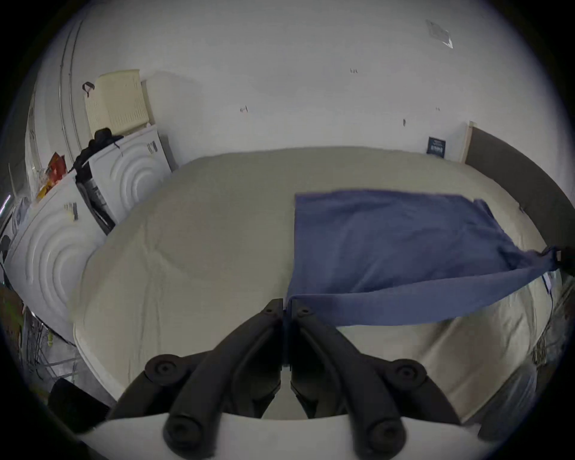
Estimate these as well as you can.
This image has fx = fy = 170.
What distance is the spot at pixel (217, 95) from the camera at?
(A) 19.1 cm
(B) 74.5 cm
(C) 37.8 cm
(D) 9.7 cm
-> (B) 74.5 cm
What's the depth of the spot at pixel (221, 288) in this frame?
(A) 26.2 cm
(B) 16.3 cm
(C) 10.1 cm
-> (A) 26.2 cm
How far does the camera sit from the spot at pixel (198, 151)?
(A) 99.0 cm
(B) 66.6 cm
-> (A) 99.0 cm
The spot at pixel (373, 170): more than 40 cm from the lens or not?
(A) No
(B) Yes
-> (B) Yes
Estimate the camera's range to the spot at pixel (258, 281).
(A) 18.5 cm
(B) 26.8 cm
-> (B) 26.8 cm
Is it the case that the spot at pixel (267, 323) lies farther from the camera than the spot at pixel (363, 89)?
(A) Yes
(B) No
-> (B) No
